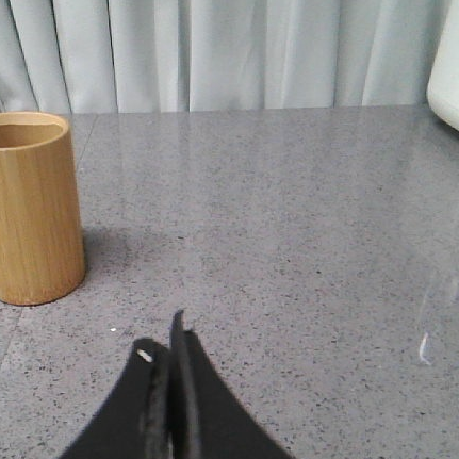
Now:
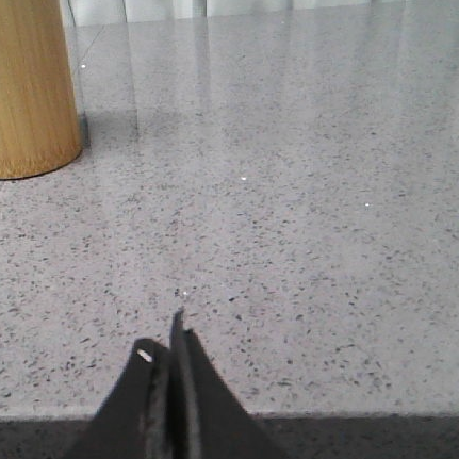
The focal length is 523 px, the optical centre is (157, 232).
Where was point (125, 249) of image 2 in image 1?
hidden
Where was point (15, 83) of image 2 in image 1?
[38, 238]
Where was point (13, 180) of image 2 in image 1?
[30, 306]
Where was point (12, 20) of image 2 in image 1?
[39, 195]
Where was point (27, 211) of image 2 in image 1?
[44, 341]
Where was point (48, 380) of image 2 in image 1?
out of view
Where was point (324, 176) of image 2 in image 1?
[277, 316]
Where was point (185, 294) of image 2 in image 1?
hidden
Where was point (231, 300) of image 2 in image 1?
hidden
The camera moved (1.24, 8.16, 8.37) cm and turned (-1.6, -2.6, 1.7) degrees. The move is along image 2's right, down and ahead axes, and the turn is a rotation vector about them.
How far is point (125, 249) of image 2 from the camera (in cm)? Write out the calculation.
In image 1: hidden, so can't triangulate
Depth by eye ≈ 25.6 cm
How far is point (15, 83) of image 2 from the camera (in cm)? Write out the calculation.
In image 1: (38, 238)
Lens distortion: small
Without the rotation = (38, 238) rotated by (1.6, 2.6, -1.7) degrees = (63, 227)
Parallax in y = 227 - 83 = 144 px
Pixels from centre = 227 - 232 = -5 px
Depth = (focal length · move down - pixels from centre · move ahead) / parallax = (523 · 8.16 - (-5) · 8.37) / 144 = (4267.68 - (-41.85)) / 144 = 4309.53 / 144 = 29.9 cm
